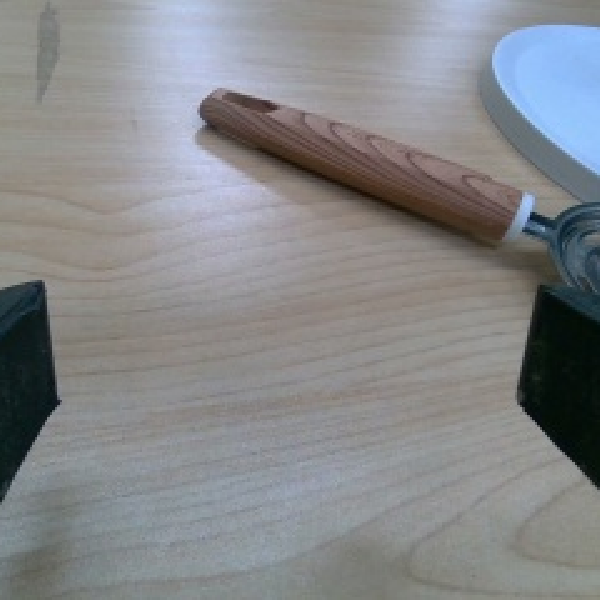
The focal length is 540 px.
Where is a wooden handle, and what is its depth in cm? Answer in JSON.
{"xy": [426, 183], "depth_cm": 18.1}
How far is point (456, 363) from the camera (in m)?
0.153
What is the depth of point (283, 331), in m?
0.151
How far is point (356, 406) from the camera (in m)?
0.139
